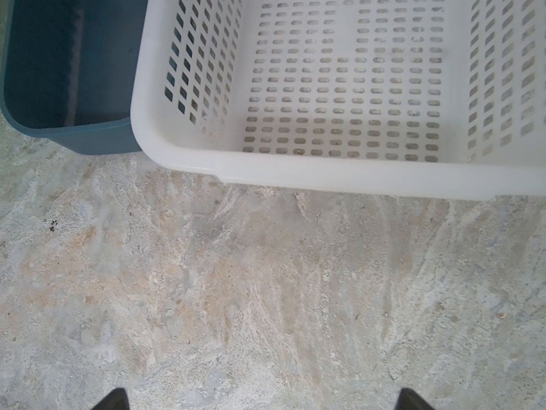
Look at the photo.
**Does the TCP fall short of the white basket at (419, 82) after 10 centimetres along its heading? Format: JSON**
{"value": true}

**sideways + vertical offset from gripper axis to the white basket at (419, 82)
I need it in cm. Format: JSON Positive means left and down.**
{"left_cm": -14.1, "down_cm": -8.9}

